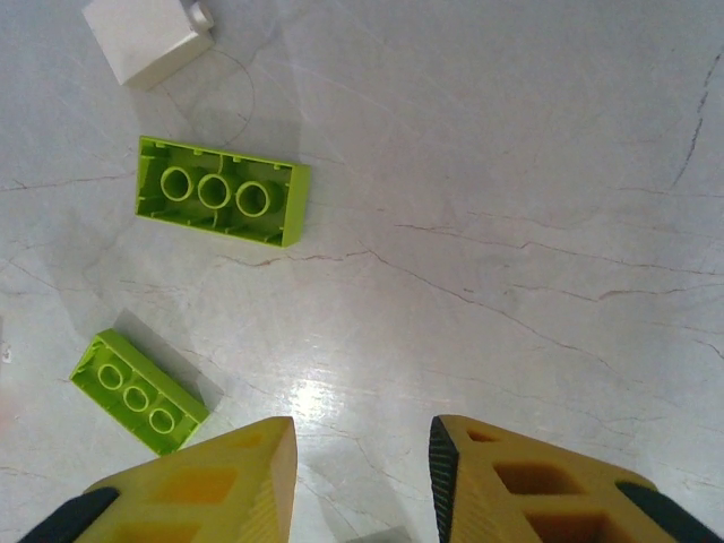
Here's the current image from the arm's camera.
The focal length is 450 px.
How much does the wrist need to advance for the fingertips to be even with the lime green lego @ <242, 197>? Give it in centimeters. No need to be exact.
10 cm

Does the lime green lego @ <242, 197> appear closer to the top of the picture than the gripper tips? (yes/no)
yes

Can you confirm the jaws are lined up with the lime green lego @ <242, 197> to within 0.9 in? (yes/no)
no

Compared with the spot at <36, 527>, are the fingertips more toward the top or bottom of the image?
top

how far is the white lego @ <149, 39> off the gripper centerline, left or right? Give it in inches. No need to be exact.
left: 3 in

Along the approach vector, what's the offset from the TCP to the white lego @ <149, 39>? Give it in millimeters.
122 mm

